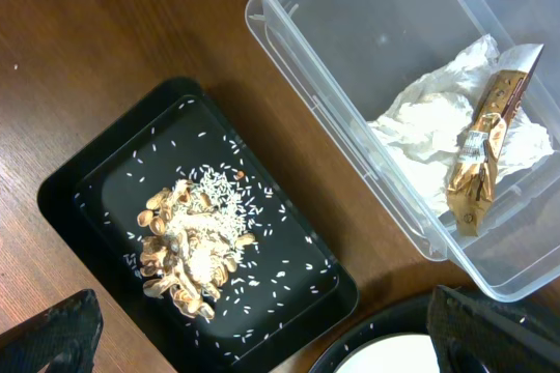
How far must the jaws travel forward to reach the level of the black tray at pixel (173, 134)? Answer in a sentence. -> The forward distance from the fingertips along the gripper's axis to the black tray at pixel (173, 134) is 25.1 centimetres.
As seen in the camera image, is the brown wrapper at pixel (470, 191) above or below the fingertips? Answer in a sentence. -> In the camera image, the brown wrapper at pixel (470, 191) is above the fingertips.
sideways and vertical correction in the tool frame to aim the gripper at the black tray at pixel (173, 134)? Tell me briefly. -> It's 9.2 centimetres to the left and 2.7 centimetres down.
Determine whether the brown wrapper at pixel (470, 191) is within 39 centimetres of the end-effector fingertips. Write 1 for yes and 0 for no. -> 1
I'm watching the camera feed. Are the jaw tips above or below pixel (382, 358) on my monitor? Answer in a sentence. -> In the photo, the jaw tips are above pixel (382, 358).
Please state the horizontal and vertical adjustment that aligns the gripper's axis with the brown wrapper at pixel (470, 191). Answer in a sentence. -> Move the gripper 18.3 centimetres to the right and 6.4 centimetres down.
